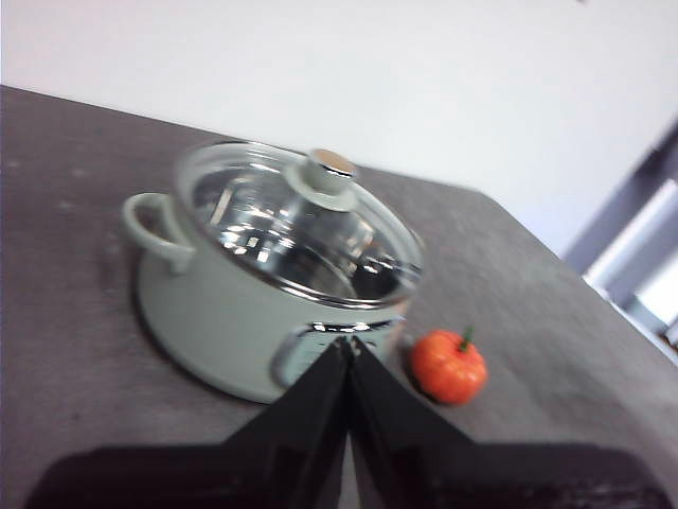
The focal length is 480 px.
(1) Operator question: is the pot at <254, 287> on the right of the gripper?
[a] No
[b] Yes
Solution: [a]
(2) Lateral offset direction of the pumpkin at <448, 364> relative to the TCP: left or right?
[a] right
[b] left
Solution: [a]
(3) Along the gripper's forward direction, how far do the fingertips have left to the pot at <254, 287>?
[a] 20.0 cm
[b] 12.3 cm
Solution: [a]
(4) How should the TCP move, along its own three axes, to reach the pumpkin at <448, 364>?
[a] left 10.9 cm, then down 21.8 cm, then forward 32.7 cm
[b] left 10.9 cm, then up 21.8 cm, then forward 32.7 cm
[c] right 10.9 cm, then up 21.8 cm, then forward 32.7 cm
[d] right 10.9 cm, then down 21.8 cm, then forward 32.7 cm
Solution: [d]
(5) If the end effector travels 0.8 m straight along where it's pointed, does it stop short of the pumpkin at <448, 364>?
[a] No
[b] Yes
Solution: [a]
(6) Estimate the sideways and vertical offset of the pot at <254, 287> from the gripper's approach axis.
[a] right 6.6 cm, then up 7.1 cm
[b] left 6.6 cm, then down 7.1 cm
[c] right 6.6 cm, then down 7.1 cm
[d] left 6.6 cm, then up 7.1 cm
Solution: [b]
